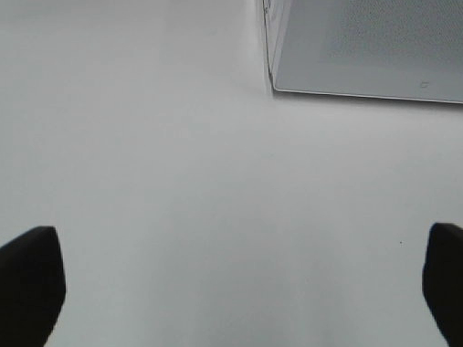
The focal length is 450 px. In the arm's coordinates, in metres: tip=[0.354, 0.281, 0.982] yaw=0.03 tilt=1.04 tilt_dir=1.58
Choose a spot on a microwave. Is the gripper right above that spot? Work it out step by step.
Microwave: pixel (402, 23)
Going straight down, the gripper lands: below the picture
Error right in the picture ≈ 0.174 m
Error up in the picture ≈ 0.335 m
Picture right, in the arm's axes = (cos(yaw), sin(yaw)) = (cos(0.03), sin(0.03)) = (1.000, 0.030)
Picture up, in the arm's axes = (-sin(yaw), cos(yaw)) = (-0.030, 1.000)
Move = error right * picture right + error up * picture up = 0.174 * (1.000, 0.030) + 0.335 * (-0.030, 1.000) = (0.164, 0.340) m
Target = tip + move = (0.354, 0.281) + (0.164, 0.340) = (0.518, 0.621) m
Length of the move = sqrt(0.164^2 + 0.340^2) = 0.377 m
Lined up (within 0.02 m)? 0.377 >= 0.02, so no
